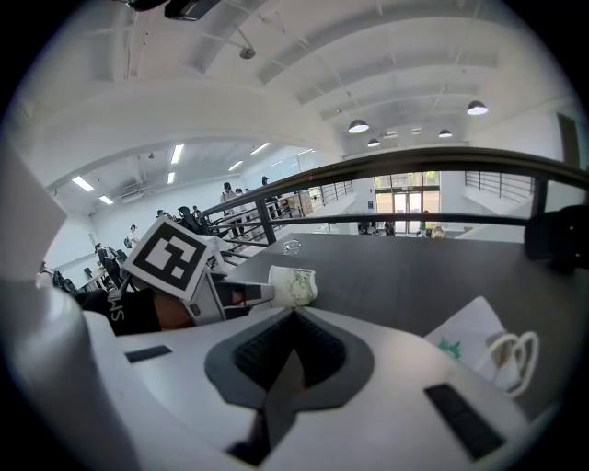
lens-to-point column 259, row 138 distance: 2.48 metres.
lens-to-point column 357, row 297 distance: 0.24 metres.
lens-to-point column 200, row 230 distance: 2.06 metres.
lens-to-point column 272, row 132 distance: 2.73 metres.
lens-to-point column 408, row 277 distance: 0.24 metres.
